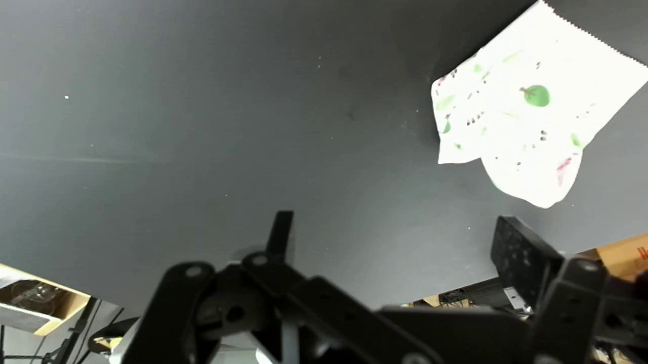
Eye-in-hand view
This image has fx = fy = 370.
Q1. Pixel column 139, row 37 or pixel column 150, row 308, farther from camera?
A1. pixel column 139, row 37

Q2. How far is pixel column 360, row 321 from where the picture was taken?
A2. about 8.3 cm

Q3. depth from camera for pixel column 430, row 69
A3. about 27.9 cm

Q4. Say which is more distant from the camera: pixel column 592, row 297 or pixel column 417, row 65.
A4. pixel column 417, row 65

